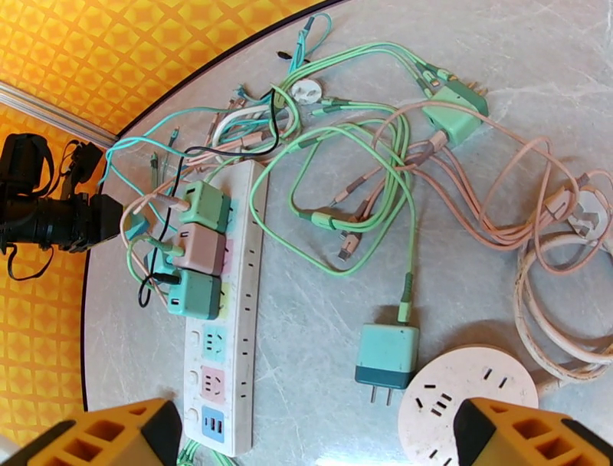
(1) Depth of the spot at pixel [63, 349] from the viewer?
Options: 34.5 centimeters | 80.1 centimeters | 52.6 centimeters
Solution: 52.6 centimeters
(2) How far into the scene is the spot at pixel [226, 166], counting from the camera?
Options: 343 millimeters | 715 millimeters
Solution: 343 millimeters
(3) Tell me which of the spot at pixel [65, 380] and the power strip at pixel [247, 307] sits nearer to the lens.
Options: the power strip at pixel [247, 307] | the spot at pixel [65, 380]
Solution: the power strip at pixel [247, 307]
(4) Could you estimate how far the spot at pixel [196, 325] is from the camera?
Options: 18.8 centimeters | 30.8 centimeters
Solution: 30.8 centimeters
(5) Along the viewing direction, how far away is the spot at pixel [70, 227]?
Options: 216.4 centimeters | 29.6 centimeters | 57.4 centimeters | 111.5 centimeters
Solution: 29.6 centimeters
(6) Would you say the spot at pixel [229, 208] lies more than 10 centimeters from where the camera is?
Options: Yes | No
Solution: Yes
